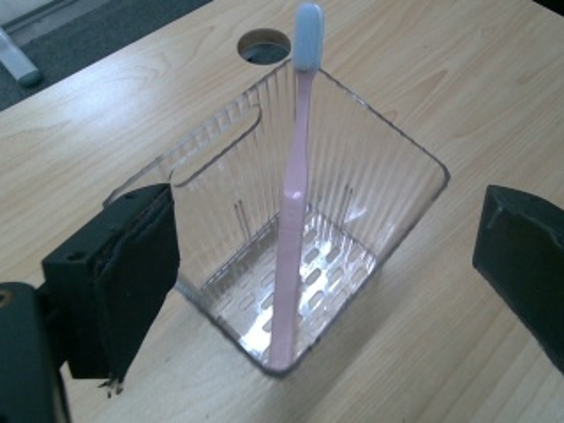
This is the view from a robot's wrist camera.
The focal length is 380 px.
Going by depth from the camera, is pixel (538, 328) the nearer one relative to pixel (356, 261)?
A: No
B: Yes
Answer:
B
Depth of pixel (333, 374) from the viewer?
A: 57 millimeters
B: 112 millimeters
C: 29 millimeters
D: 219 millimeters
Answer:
D
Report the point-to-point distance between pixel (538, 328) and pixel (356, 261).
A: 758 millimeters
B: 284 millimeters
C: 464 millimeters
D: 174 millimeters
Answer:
D
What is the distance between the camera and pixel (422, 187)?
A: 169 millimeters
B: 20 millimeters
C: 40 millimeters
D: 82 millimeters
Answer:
A
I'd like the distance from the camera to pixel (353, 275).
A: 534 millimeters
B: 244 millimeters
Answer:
B
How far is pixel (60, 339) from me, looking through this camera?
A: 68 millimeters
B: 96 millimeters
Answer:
A
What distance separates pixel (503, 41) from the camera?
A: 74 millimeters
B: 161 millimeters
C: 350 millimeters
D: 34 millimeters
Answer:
C
